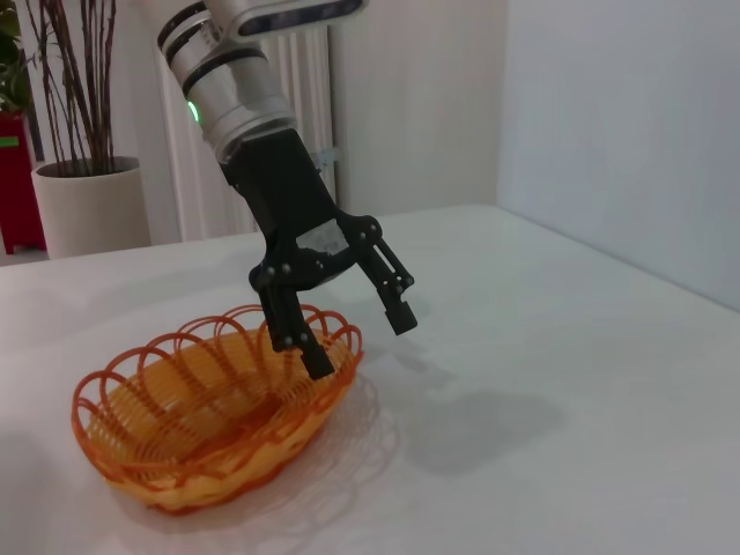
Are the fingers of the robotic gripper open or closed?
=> Open
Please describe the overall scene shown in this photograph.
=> A robotic arm with a black two-fingered gripper is positioned over an orange and yellow woven basket on a white table. Behind the table stand a pale pot holding tall, thin stems and part of a red object. Pale walls or panels enclose the background and the right side.
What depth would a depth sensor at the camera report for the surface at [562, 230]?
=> 74.2 cm from the camera.
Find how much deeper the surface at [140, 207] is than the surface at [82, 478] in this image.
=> 160.2 cm farther.
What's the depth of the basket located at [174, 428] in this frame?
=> Somewhere near 39.0 cm.
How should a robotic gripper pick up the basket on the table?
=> It should grasp the rim gently, so that the thin looped edging is not bent or crushed.
